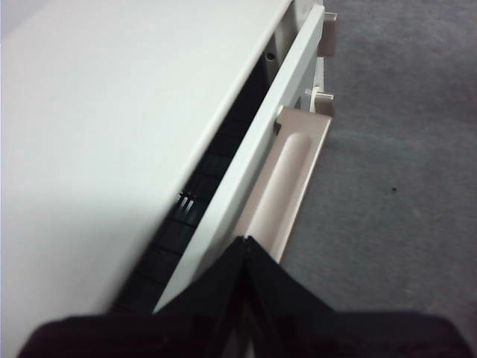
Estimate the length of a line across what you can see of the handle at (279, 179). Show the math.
True size ≈ 2.0 cm
Edge pixels: (260, 173), (305, 189)
Apparent size = √((305 - 260)² + (189 - 173)²) = 48 px
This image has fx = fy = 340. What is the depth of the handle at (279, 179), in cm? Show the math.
Depth = focal length · true size / apparent size = 340 · 2.0 / 48 = 14.2 cm
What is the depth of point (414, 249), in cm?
29.7
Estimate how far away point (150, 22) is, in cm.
20.5
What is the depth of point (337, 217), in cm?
32.8
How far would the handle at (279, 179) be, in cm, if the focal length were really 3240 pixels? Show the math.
Depth = focal length · true size / apparent size = 3240 · 2.0 / 48 = 135.0 cm
